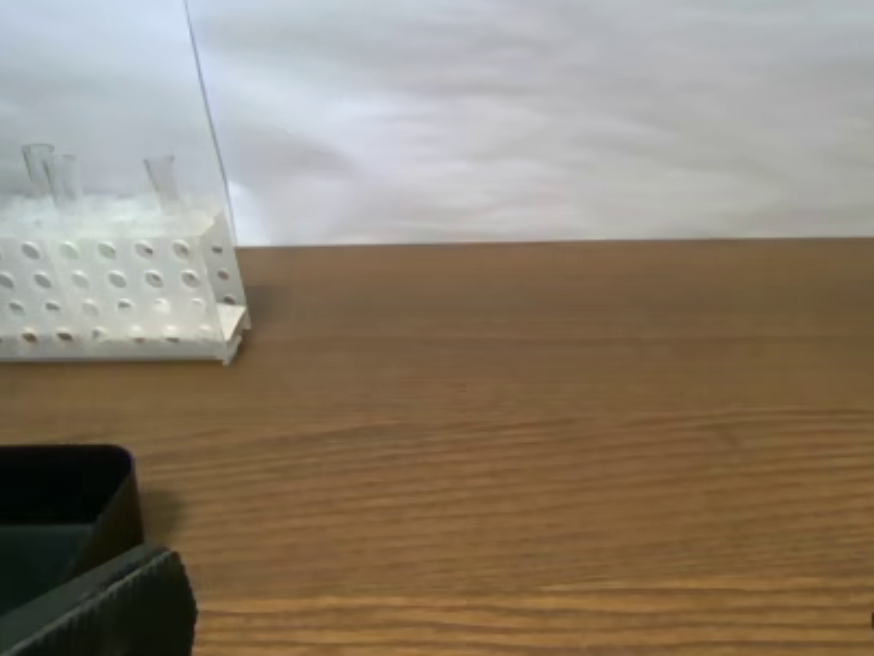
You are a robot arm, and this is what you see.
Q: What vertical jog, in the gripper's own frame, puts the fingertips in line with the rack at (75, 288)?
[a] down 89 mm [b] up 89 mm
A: a
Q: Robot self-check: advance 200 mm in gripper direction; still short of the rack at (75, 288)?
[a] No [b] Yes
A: b
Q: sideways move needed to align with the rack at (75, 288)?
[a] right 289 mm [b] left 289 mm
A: b
